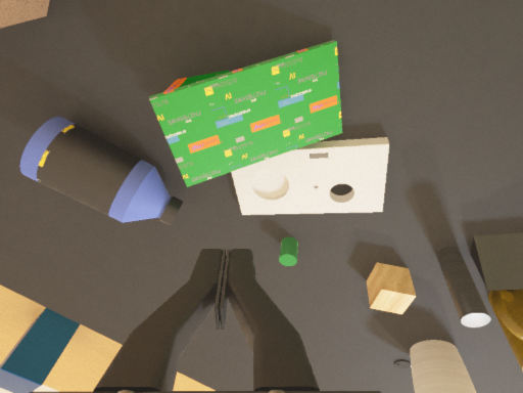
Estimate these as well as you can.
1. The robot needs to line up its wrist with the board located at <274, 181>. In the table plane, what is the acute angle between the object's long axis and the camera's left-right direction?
9°
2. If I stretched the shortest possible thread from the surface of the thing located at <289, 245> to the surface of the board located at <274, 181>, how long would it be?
4.8 cm
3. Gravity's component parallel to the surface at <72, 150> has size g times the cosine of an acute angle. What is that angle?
30°
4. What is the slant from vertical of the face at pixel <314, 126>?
64°
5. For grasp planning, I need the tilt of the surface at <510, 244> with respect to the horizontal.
59°
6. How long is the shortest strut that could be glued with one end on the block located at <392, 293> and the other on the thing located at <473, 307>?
3.6 cm
